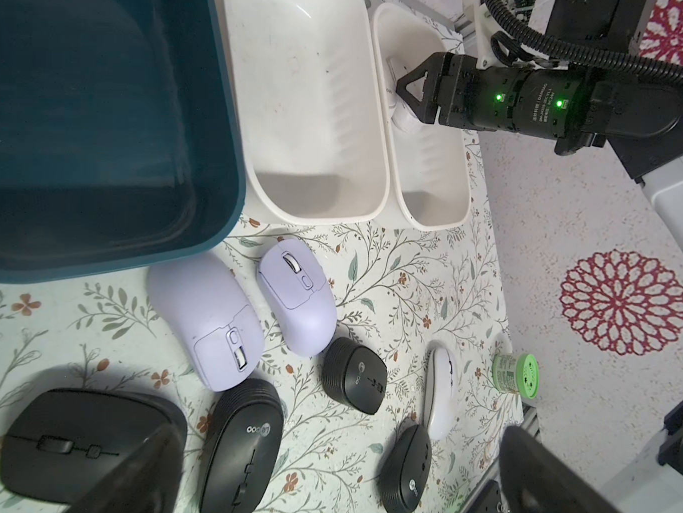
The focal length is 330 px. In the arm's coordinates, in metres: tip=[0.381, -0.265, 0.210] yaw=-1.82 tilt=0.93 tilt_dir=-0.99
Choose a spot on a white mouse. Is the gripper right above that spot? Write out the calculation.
White mouse: pixel (196, 296)
Where the gripper would land: (156, 362)
Error right in the image ≈ 0.014 m
Error up in the image ≈ 0.046 m
Image right, in the arm's axes = (cos(yaw), sin(yaw)) = (cos(-1.82), sin(-1.82)) = (-0.247, -0.969)
Image up, in the arm's axes = (-sin(yaw), cos(yaw)) = (0.969, -0.247)
Move = error right × image right + error up × image up = 0.014 × (-0.247, -0.969) + 0.046 × (0.969, -0.247) = (0.041, -0.025) m
Goal = tip + move = (0.381, -0.265) + (0.041, -0.025) = (0.422, -0.290) m
Distance to move = √(0.041² + (-0.025)²) = 0.048 m
Lined up (within 0.02 m)? 0.048 ≥ 0.02, so no
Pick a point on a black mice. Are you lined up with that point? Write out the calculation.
Black mice: pixel (243, 436)
Where the gripper would land: (156, 362)
Error right in the image ≈ 0.057 m
Error up in the image ≈ -0.053 m
Image right, in the arm's axes = (cos(yaw), sin(yaw)) = (cos(-1.82), sin(-1.82)) = (-0.247, -0.969)
Image up, in the arm's axes = (-sin(yaw), cos(yaw)) = (0.969, -0.247)
Move = error right × image right + error up × image up = 0.057 × (-0.247, -0.969) + (-0.053) × (0.969, -0.247) = (-0.065, -0.042) m
Goal = tip + move = (0.381, -0.265) + (-0.065, -0.042) = (0.316, -0.307) m
Distance to move = √((-0.065)² + (-0.042)²) = 0.077 m
Lined up (within 0.02 m)? 0.077 ≥ 0.02, so no
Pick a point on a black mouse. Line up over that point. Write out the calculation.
Black mouse: pixel (404, 475)
Where the gripper would land: (156, 362)
Error right in the image ≈ 0.252 m
Error up in the image ≈ -0.135 m
Image right, in the arm's axes = (cos(yaw), sin(yaw)) = (cos(-1.82), sin(-1.82)) = (-0.247, -0.969)
Image up, in the arm's axes = (-sin(yaw), cos(yaw)) = (0.969, -0.247)
Move = error right × image right + error up × image up = 0.252 × (-0.247, -0.969) + (-0.135) × (0.969, -0.247) = (-0.193, -0.211) m
Goal = tip + move = (0.381, -0.265) + (-0.193, -0.211) = (0.188, -0.476) m
Distance to move = √((-0.193)² + (-0.211)²) = 0.286 m
Lined up before moving (within 0.02 m)? 0.286 ≥ 0.02, so no
